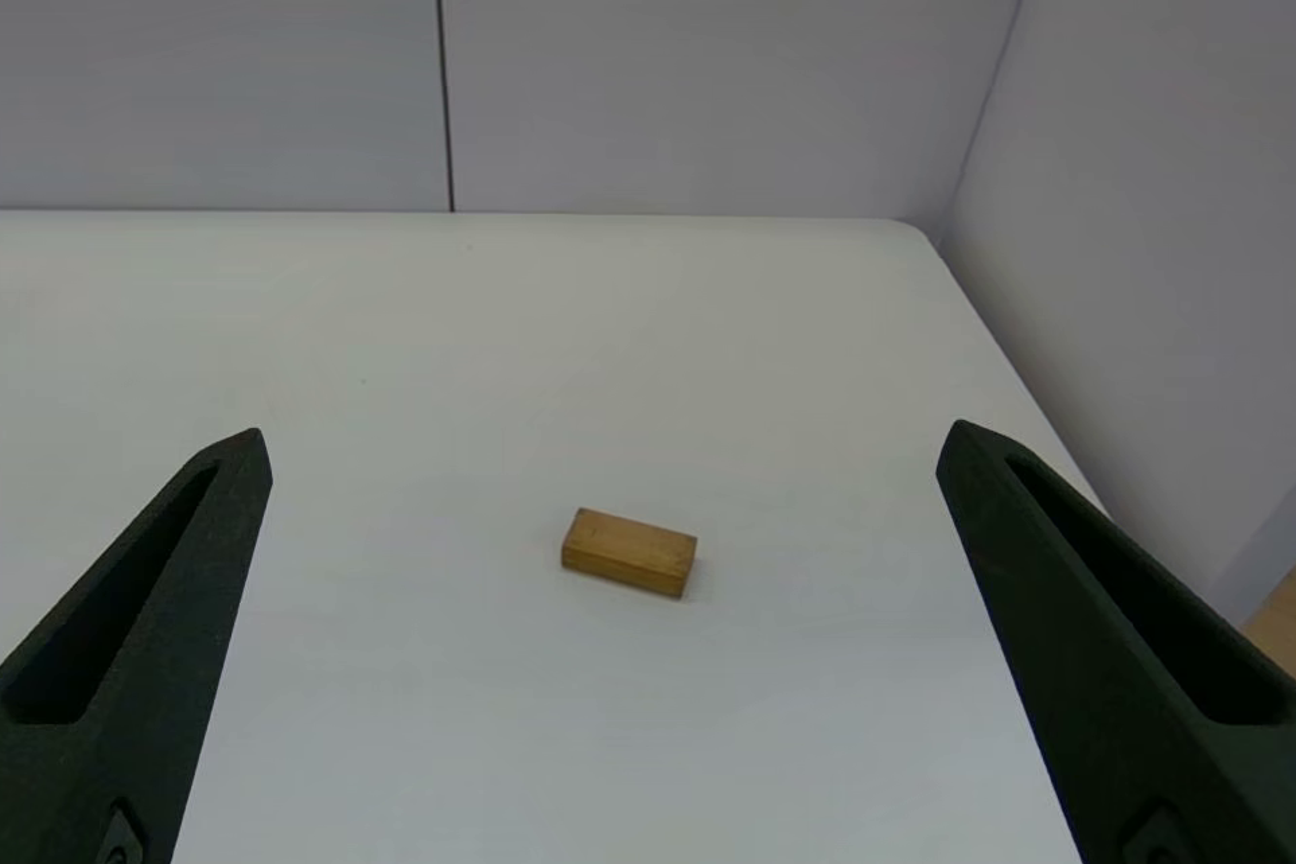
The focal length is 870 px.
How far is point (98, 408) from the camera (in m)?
0.485
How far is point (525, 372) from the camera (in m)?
0.507
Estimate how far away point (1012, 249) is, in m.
0.558
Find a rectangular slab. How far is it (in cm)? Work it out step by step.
Position in the image: (627, 551)
Edge pixels: (565, 535), (690, 569)
Size in the image = √((690 − 565)² + (569 − 535)²) = 130 px
Actual size ≈ 5.5 cm
Distance from the camera = focal length × actual size / size in the image = 870 × 5.5 / 130 = 36.8 cm
